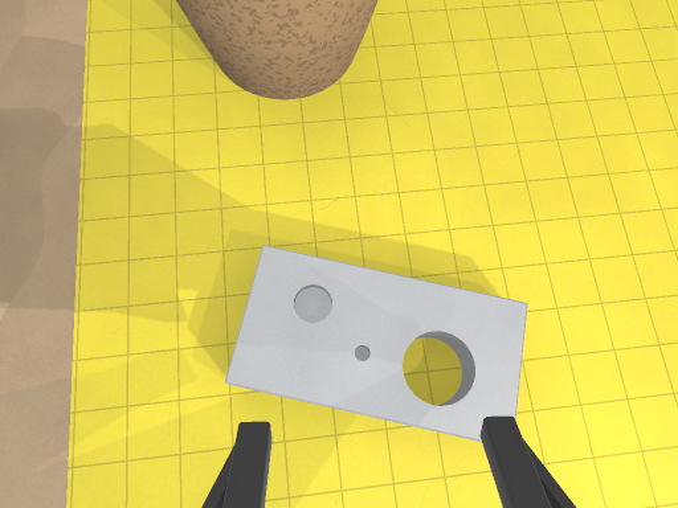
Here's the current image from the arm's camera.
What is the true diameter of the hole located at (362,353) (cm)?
0.4

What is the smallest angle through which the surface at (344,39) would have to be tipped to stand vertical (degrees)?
11

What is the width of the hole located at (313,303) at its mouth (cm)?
1.1

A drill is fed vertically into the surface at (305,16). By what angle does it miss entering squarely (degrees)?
82

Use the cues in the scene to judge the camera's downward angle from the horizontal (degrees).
73

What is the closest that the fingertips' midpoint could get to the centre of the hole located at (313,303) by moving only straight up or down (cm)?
3.7

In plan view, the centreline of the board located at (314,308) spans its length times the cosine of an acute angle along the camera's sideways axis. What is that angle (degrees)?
12

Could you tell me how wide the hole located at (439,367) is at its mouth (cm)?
2.0

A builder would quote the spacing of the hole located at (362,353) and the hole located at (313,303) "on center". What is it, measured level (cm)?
2.0

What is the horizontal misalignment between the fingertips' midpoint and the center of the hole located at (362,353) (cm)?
1.9

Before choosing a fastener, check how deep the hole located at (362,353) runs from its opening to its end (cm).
0.4

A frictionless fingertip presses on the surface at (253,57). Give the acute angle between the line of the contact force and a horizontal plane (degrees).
11

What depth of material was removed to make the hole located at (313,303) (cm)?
0.3

